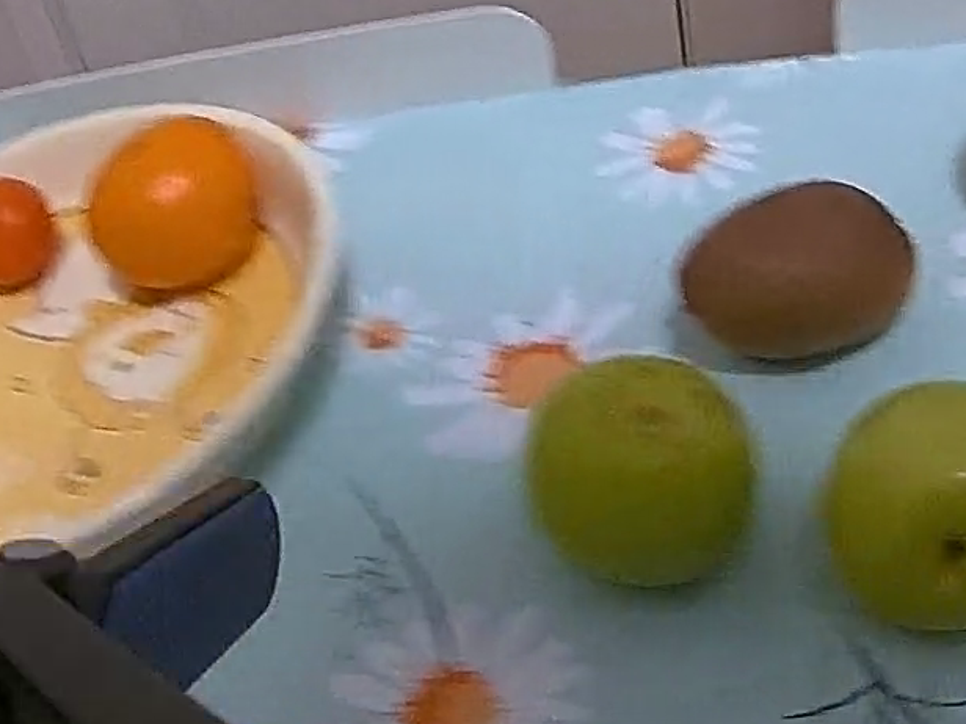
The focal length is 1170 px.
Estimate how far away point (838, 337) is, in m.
0.298
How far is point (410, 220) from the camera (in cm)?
37.3
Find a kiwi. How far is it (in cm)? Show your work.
Pixel: (791, 275)
Edges: (681, 302), (912, 245)
Size in the image = sqrt((912 - 681)^2 + (302 - 245)^2) = 238 px
Physical size: about 6.3 cm
Distance = focal length * physical size / size in the image = 1170 * 6.3 / 238 = 31.0 cm
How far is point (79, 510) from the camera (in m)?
0.283
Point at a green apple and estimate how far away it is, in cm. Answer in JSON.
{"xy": [930, 466], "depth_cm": 22.2}
